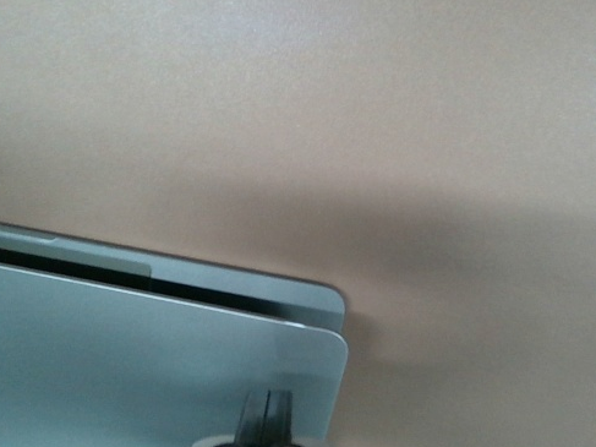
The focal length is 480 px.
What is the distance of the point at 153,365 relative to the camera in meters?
0.170

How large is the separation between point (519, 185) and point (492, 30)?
63 mm

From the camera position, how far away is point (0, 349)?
17.2 cm

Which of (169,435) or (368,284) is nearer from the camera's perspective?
(169,435)

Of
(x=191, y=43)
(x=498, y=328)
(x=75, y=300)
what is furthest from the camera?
(x=498, y=328)

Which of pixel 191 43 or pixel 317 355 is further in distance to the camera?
pixel 191 43

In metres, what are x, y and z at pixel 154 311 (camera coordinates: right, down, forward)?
(-0.050, 0.031, 0.165)

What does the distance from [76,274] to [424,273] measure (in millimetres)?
150

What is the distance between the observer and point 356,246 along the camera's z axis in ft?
0.669

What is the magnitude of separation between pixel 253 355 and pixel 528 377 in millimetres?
135

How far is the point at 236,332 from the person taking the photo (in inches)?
6.51

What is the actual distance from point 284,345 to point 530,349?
0.122 m

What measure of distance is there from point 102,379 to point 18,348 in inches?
1.27

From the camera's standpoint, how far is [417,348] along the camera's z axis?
21.3 centimetres

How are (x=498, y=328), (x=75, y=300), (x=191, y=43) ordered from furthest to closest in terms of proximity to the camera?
(x=498, y=328), (x=191, y=43), (x=75, y=300)

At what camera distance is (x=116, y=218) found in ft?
0.666

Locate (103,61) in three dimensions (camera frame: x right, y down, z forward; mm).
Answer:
(-77, -64, 190)

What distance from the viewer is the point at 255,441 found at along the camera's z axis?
0.124 m

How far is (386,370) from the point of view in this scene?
0.216 m

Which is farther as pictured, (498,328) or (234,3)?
(498,328)

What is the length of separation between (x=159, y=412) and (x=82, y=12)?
155 millimetres

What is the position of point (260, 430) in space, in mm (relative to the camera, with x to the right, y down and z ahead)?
(-11, 58, 129)

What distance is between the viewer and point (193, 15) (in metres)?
0.186
